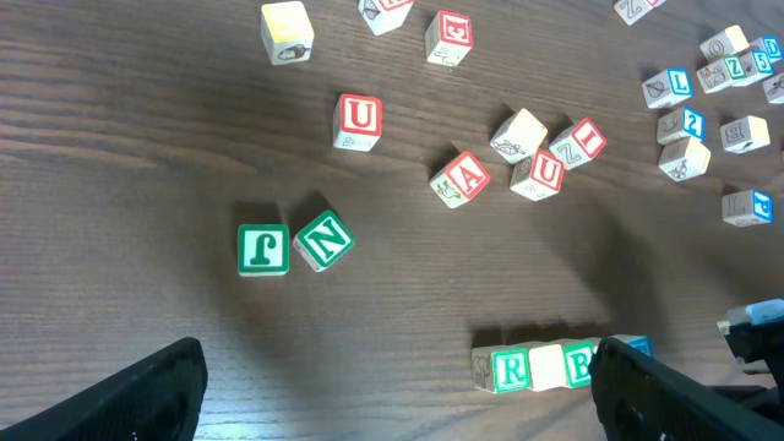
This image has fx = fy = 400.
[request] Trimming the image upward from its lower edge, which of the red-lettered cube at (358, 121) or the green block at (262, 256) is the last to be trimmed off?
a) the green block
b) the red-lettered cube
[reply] b) the red-lettered cube
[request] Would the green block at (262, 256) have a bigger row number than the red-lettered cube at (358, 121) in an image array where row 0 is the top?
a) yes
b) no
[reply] a) yes
